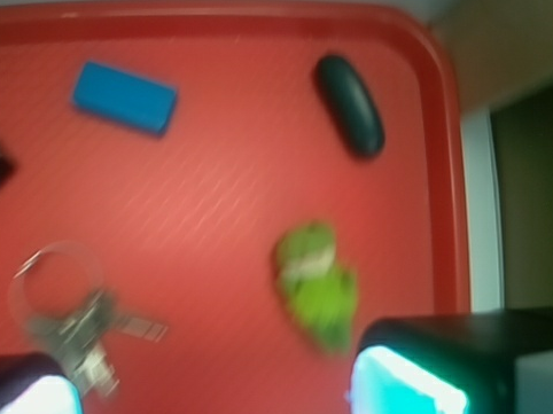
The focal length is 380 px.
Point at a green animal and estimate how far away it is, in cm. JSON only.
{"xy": [320, 289], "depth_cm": 20.8}
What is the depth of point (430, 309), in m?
0.244
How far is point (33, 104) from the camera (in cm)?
22.8
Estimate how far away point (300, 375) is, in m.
0.237
